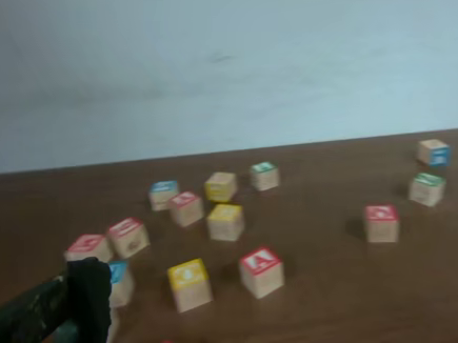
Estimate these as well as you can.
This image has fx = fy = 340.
Should the end effector go left or right so it's aligned with the yellow block at (187, 274)? Answer: Left
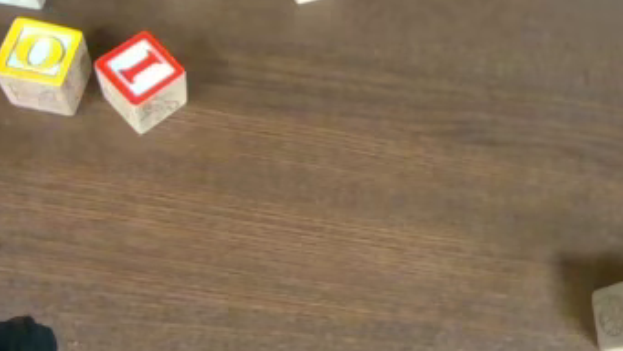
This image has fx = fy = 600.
Should the end effector go left or right so it's aligned with the yellow block at (39, 48)? Answer: Left
